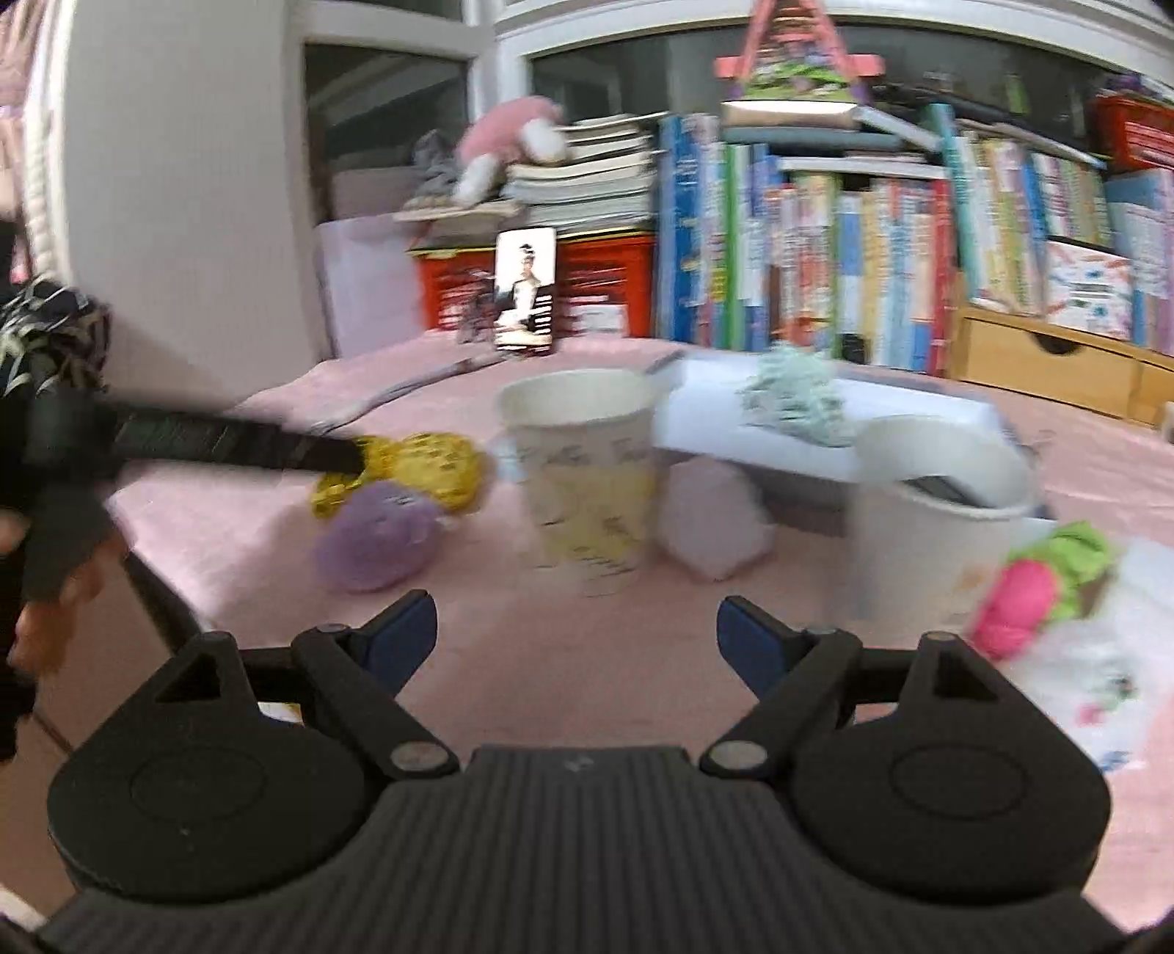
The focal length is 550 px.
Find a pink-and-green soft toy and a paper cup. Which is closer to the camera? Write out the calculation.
Pink-and-green soft toy: at (1041, 586), depth ~ 15.1 cm
Paper cup: at (582, 477), depth ~ 21.4 cm
Depths: 15.1 < 21.4
Closer to the camera: pink-and-green soft toy
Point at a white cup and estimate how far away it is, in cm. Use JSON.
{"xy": [946, 514], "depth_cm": 13.3}
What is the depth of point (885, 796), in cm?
4.4
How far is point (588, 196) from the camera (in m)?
0.60
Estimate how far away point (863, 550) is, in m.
0.17
